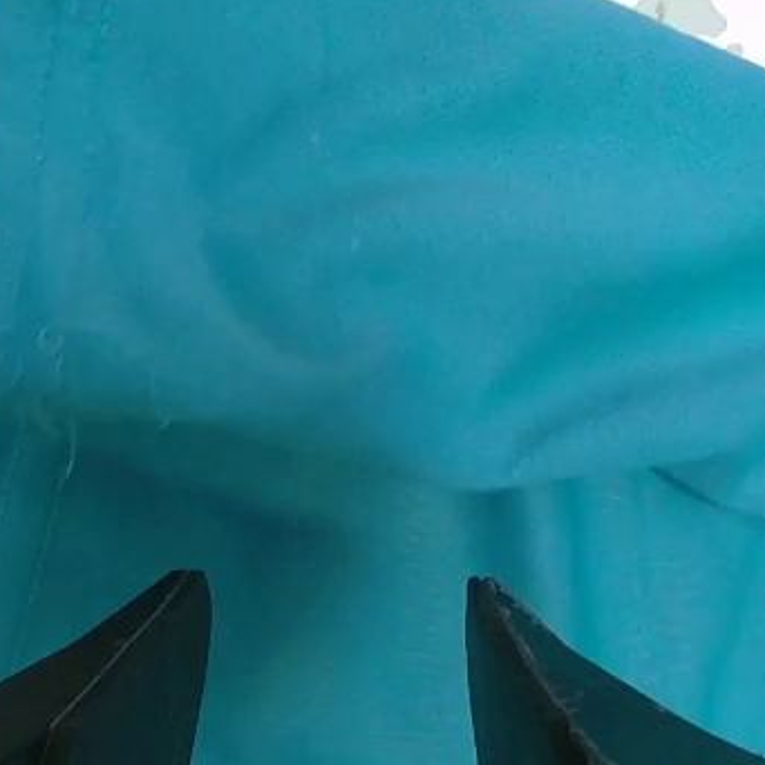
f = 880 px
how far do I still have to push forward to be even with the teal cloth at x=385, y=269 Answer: Looks like 2.2 inches.
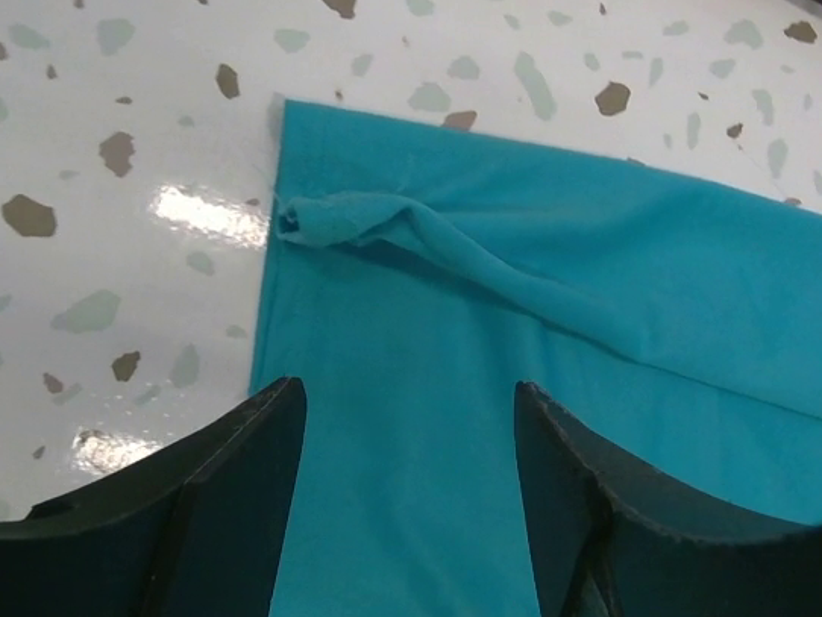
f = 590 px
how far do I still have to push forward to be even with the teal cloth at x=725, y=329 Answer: Looks like 3.6 inches.
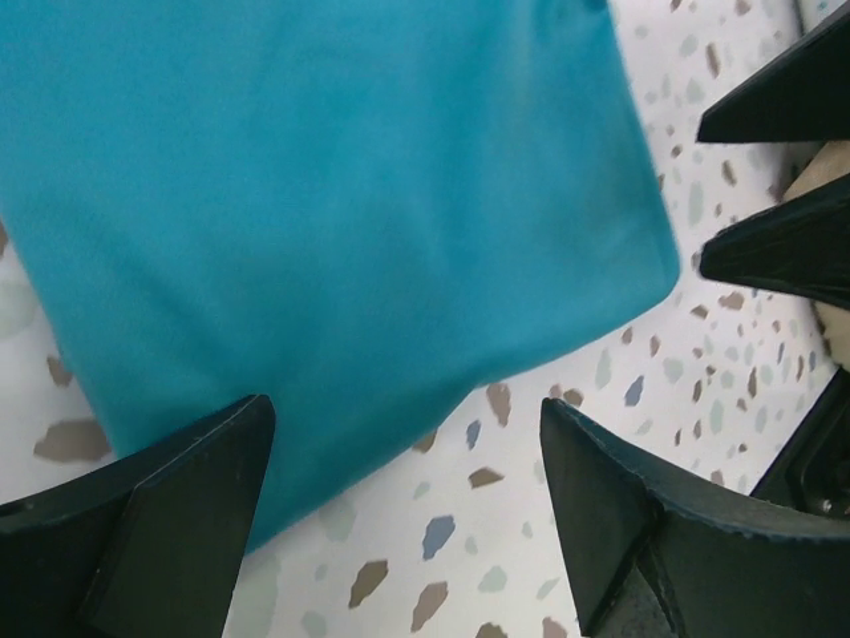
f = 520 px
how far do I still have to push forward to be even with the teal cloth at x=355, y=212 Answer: Looks like 2.3 inches.
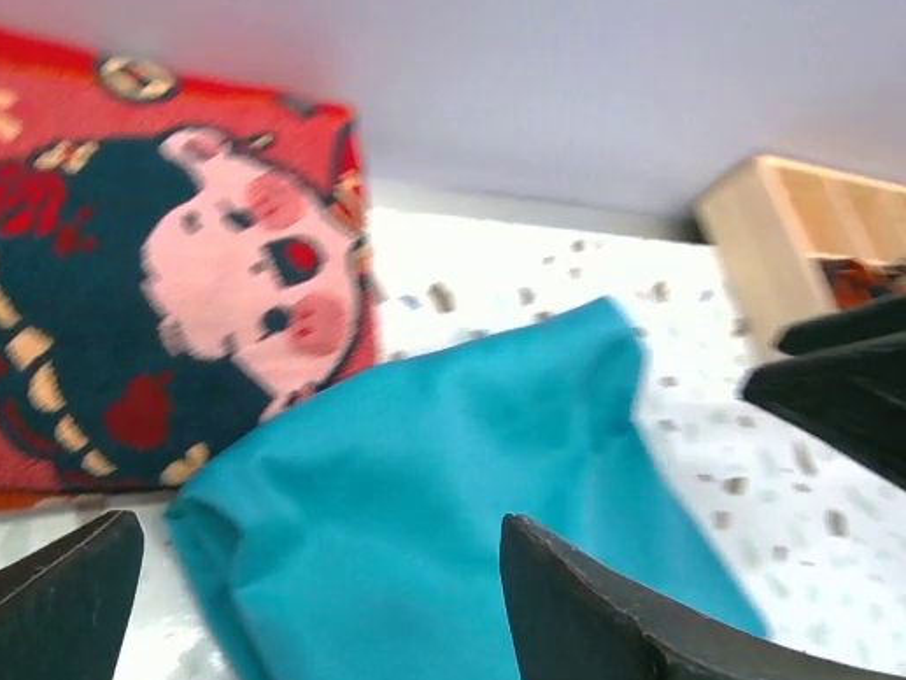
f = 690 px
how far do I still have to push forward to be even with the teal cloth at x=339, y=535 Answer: Looks like 2.3 inches.
